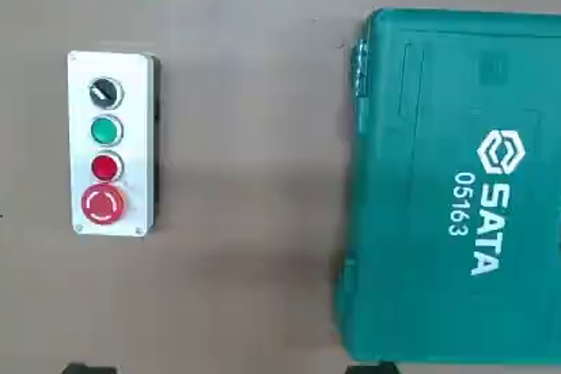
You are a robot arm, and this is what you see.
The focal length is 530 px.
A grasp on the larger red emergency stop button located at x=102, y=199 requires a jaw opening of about 38 mm.
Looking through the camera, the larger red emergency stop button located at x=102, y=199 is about 481 mm away.
